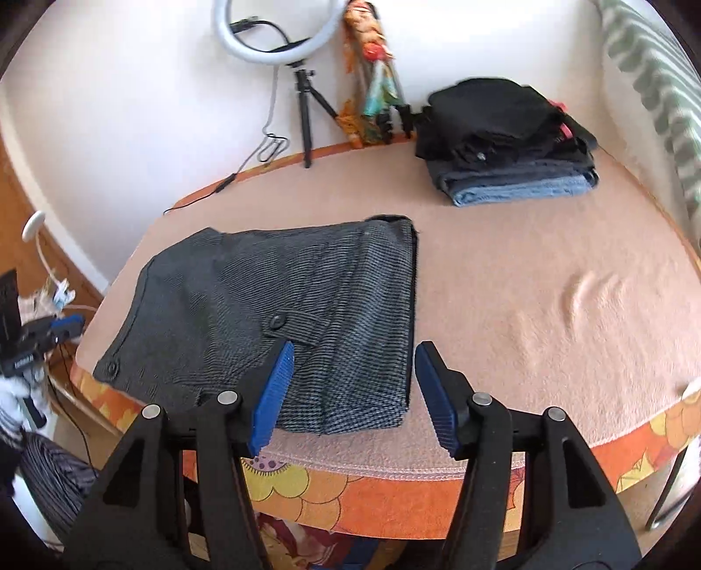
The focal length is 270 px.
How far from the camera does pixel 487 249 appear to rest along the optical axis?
9.17 inches

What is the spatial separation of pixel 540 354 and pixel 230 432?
0.197m

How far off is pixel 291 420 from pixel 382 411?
0.062 metres

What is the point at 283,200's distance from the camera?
413 mm

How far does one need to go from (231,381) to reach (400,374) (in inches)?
5.15

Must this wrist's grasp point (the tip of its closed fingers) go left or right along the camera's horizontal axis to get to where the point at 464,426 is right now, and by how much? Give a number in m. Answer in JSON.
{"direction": "right", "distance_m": 0.031}

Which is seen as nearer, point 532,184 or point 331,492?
point 331,492

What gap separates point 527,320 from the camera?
0.585ft

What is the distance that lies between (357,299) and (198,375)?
15.5cm

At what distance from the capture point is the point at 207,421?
6.2cm

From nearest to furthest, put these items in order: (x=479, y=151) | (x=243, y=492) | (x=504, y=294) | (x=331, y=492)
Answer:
(x=243, y=492), (x=331, y=492), (x=504, y=294), (x=479, y=151)

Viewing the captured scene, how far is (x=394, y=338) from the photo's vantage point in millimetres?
185

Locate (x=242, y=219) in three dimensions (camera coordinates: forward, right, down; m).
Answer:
(0.416, -0.180, -0.103)

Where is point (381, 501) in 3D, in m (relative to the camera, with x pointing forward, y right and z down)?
(0.135, 0.020, 0.145)

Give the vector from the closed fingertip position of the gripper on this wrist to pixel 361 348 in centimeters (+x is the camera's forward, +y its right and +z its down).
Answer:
(5.5, 0.6, 1.0)

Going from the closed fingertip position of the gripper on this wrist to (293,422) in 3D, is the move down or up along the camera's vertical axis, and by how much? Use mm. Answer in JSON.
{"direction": "down", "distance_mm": 58}

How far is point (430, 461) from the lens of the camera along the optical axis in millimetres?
141

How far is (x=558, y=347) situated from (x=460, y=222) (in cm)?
16.2

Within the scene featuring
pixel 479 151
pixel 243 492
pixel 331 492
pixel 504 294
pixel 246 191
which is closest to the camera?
pixel 243 492

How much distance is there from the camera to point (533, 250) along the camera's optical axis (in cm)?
21.6

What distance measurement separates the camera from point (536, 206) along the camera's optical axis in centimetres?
24.9

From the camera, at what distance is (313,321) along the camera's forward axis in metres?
0.207

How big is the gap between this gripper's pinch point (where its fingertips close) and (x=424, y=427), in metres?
0.082

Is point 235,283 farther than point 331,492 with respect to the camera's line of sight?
Yes

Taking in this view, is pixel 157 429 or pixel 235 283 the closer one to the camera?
pixel 157 429

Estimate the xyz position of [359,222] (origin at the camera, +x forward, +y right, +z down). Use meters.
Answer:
(0.269, 0.008, -0.059)
